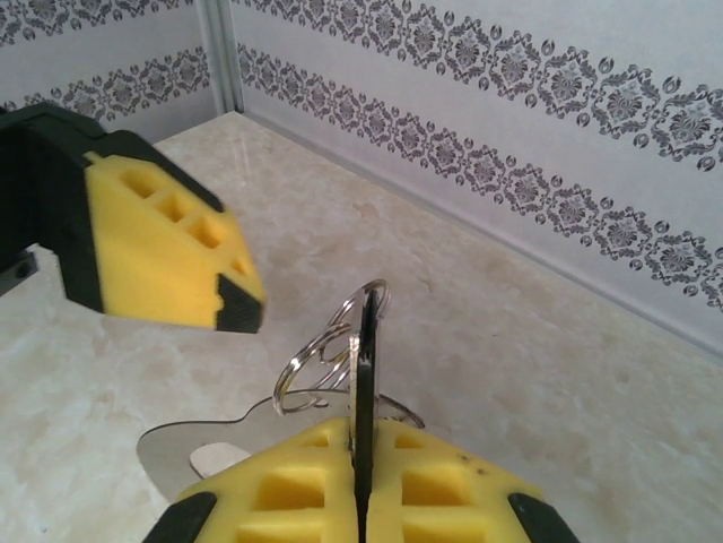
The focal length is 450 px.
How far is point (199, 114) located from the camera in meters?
0.818

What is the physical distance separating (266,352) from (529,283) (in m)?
0.320

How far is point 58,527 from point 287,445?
37.6 cm

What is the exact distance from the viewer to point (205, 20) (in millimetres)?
729

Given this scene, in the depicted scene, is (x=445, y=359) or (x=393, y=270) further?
(x=393, y=270)

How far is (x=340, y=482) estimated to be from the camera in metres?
0.067

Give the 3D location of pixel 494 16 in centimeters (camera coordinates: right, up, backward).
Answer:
(14.1, 27.6, -46.8)

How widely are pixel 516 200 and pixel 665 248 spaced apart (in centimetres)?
17.3

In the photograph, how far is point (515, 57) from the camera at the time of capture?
0.476 meters

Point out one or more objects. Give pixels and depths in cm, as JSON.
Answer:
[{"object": "black-headed key", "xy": [366, 361], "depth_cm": 6.2}]

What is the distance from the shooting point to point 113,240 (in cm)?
13.4

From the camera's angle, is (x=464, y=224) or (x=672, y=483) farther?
(x=464, y=224)

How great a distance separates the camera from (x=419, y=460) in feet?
0.239

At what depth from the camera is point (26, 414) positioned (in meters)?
0.397

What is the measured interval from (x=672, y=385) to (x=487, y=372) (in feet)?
0.623

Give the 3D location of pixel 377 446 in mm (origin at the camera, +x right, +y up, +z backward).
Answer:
(3, -30, -78)

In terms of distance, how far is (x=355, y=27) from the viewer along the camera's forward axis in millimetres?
590

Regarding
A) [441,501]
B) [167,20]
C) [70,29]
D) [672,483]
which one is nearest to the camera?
[441,501]
